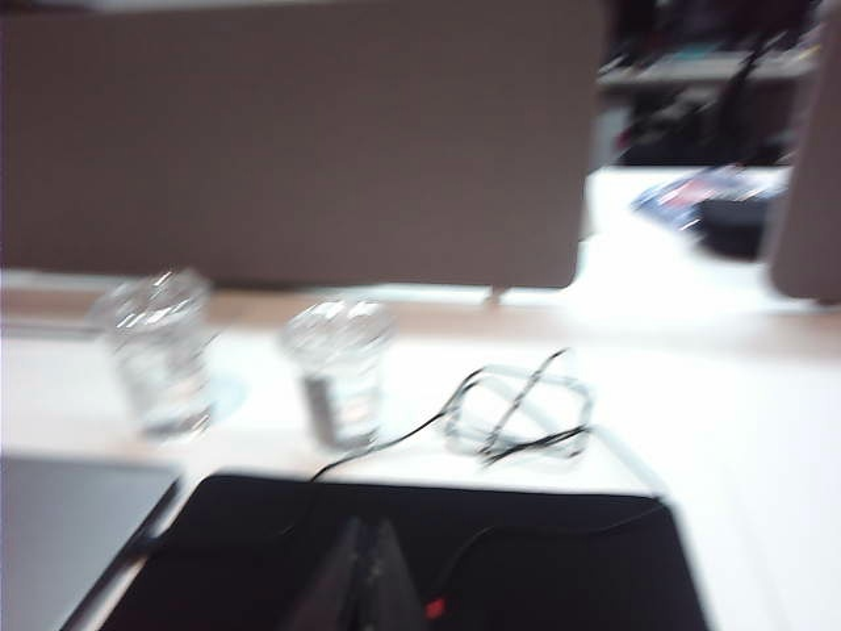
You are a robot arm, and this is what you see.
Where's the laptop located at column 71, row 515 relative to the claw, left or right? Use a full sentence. Compared with the jaws, the laptop located at column 71, row 515 is off to the left.
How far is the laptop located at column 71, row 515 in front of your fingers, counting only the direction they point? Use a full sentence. The along-axis distance from the fingertips to the laptop located at column 71, row 515 works out to 21.9 cm.
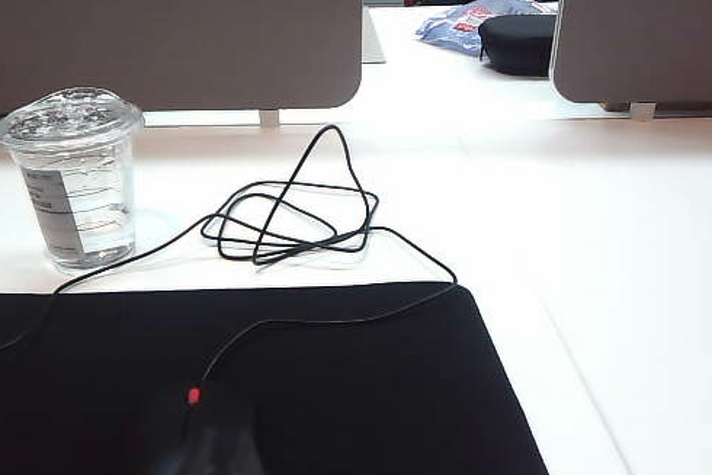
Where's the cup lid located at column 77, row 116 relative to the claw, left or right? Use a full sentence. Compared with the jaws, the cup lid located at column 77, row 116 is off to the left.
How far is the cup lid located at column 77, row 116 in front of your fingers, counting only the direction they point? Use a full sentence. The along-axis distance from the fingertips to the cup lid located at column 77, row 116 works out to 34.8 cm.
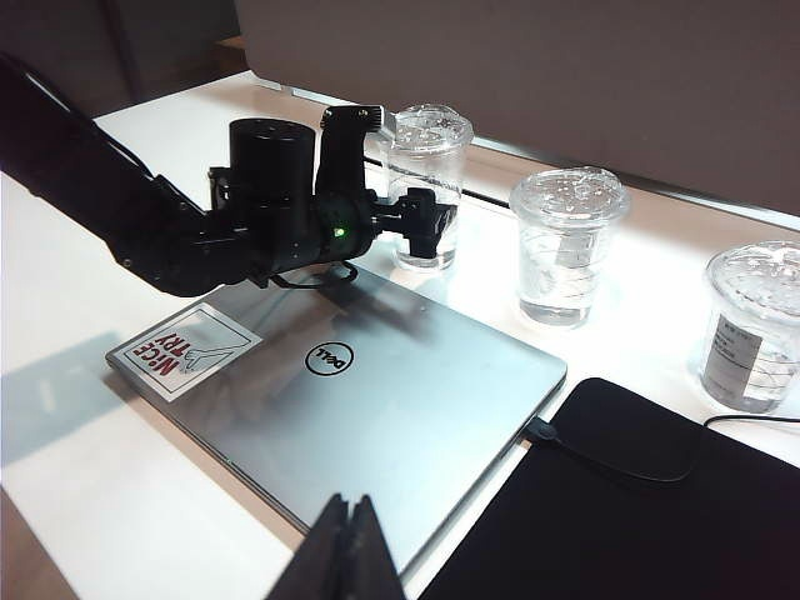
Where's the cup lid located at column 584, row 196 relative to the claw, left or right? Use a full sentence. Compared with the jaws, the cup lid located at column 584, row 196 is off to the right.
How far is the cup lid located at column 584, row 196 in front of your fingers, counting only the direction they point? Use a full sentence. The along-axis distance from the fingertips to the cup lid located at column 584, row 196 works out to 38.1 cm.
